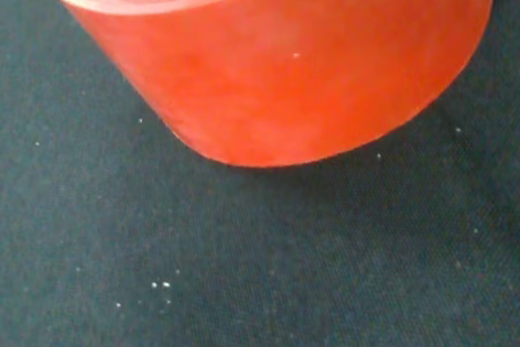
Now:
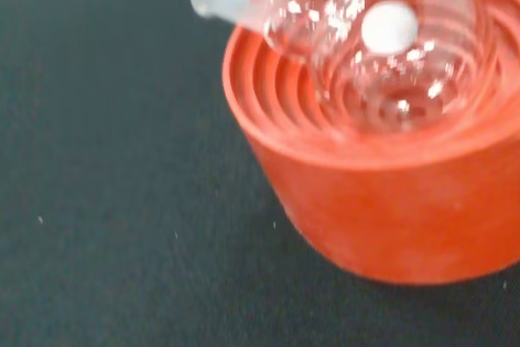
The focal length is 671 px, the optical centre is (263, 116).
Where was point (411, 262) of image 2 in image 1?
[268, 137]
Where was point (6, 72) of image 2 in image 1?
out of view
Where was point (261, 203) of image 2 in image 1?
[131, 100]
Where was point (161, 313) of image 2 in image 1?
[12, 227]
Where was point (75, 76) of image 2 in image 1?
out of view
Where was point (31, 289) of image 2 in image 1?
out of view
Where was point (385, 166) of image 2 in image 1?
[190, 6]
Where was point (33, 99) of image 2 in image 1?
out of view
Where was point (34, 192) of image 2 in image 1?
out of view
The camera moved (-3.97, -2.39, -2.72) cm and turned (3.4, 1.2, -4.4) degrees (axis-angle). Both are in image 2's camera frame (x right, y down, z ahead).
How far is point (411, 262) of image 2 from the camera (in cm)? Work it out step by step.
Same point in image 1: (268, 137)
Lens distortion: small
With the camera's turn undone = (268, 137) rotated by (-3.4, -1.2, 4.4) degrees = (251, 177)
Parallax in x = 251 - 411 = -160 px
Pixels from centre = 251 - 263 = -12 px
Depth = (focal length * move right - pixels from centre * move ahead) / parallax = (671 * (-3.97) - (-12) * (-2.72)) / (-160) = (-2663.87 - 32.64) / (-160) = -2696.51 / (-160) = 16.9 cm
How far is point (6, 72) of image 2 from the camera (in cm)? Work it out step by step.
Same point in image 1: out of view, so can't triangulate
Depth by eye ~ 30.9 cm
